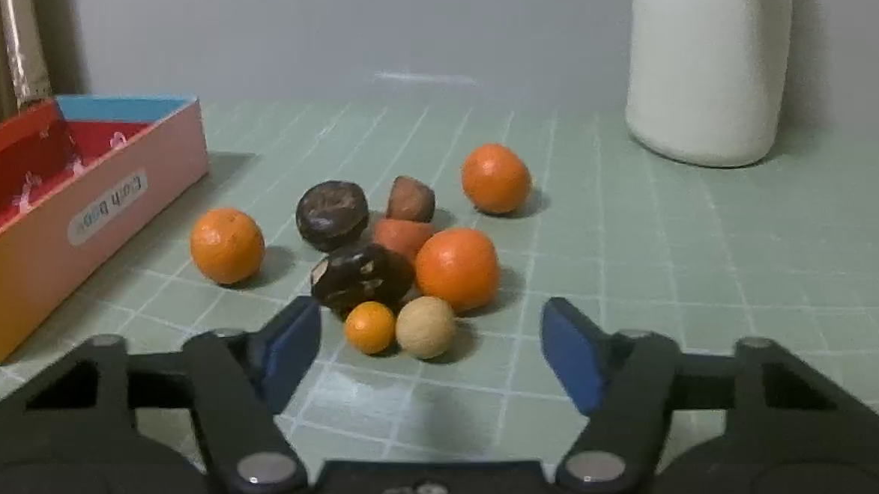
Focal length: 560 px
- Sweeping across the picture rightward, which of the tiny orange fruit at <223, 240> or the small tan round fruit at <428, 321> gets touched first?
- the tiny orange fruit
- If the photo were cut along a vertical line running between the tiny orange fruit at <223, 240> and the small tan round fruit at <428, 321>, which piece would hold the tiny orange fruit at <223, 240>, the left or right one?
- left
